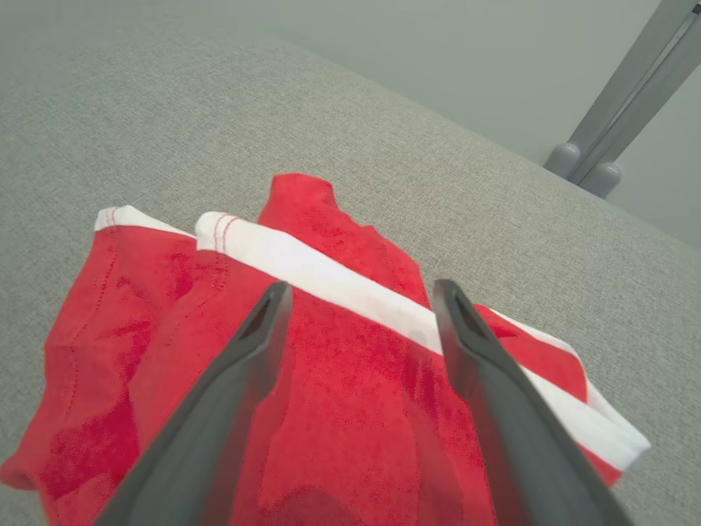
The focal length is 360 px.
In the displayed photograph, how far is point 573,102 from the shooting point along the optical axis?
494 mm

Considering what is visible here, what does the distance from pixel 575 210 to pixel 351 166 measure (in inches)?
6.81

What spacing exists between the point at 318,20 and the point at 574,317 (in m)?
0.668

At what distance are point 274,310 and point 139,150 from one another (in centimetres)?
21.8

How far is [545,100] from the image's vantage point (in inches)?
20.21

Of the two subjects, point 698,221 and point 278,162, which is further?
point 698,221

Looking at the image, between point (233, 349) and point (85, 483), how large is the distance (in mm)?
103

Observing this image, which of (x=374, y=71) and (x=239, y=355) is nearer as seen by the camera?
(x=239, y=355)

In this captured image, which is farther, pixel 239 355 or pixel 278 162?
pixel 278 162

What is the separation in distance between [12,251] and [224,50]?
0.250 metres

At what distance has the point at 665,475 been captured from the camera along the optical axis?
0.165 m

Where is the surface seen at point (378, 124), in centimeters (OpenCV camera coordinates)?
(2.3, -11.4, 29.5)

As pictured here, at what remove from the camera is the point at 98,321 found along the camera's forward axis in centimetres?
15.8

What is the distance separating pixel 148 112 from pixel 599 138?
56.4 centimetres

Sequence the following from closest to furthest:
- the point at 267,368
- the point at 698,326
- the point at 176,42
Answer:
the point at 267,368 → the point at 698,326 → the point at 176,42

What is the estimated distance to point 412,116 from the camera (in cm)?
31.5

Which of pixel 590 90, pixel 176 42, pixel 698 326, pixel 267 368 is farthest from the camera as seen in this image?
pixel 590 90

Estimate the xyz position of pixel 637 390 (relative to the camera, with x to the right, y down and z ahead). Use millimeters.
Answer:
(152, 68, 187)

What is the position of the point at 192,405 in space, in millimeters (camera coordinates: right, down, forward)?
(-28, 26, 64)

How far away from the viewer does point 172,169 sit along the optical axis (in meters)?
0.236

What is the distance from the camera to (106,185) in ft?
0.734

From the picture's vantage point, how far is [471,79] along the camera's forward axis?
55.6 centimetres

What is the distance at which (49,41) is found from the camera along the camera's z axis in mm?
317
